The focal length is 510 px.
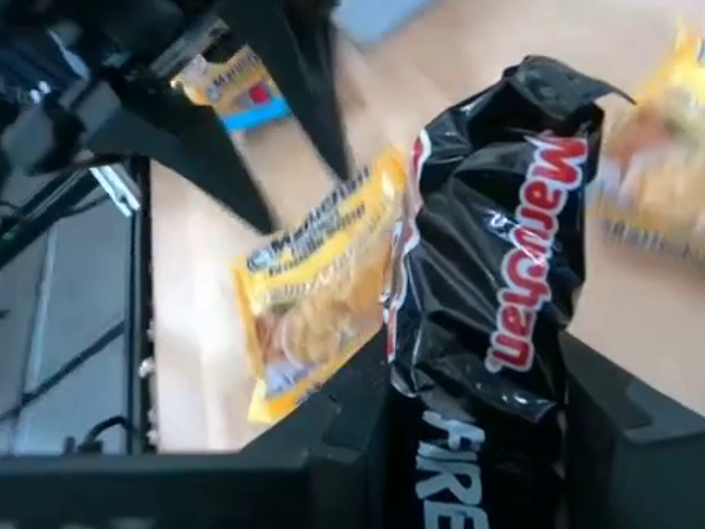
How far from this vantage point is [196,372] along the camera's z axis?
35.1cm

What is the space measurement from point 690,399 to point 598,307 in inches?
1.96

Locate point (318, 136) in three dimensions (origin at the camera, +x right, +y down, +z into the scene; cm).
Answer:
(-1.3, -5.0, 20.0)

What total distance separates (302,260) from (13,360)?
2424 mm

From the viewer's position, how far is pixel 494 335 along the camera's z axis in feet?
0.24

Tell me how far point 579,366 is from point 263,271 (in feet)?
0.80

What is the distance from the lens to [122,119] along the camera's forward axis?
0.678ft

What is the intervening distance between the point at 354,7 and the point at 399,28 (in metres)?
0.04

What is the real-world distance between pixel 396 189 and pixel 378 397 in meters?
0.22

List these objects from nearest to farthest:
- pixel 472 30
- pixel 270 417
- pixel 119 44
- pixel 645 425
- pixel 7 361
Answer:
pixel 645 425
pixel 119 44
pixel 270 417
pixel 472 30
pixel 7 361

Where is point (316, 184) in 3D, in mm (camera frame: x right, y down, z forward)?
(-25, -58, 375)

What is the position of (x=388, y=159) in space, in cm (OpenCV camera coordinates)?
(2.2, -6.2, 30.2)

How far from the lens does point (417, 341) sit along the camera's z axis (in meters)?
0.08

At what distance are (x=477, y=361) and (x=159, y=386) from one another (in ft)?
1.11

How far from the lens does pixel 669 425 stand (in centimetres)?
5.8

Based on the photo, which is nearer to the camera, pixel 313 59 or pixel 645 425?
pixel 645 425

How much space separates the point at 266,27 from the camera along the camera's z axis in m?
0.19

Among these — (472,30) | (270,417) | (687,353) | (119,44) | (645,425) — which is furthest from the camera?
(472,30)

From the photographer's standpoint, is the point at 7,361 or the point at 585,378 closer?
the point at 585,378

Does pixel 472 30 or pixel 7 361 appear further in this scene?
pixel 7 361

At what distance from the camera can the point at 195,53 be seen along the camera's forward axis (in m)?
0.22

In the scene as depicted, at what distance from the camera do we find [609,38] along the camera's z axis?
11.02 inches

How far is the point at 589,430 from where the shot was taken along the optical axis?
0.215 ft
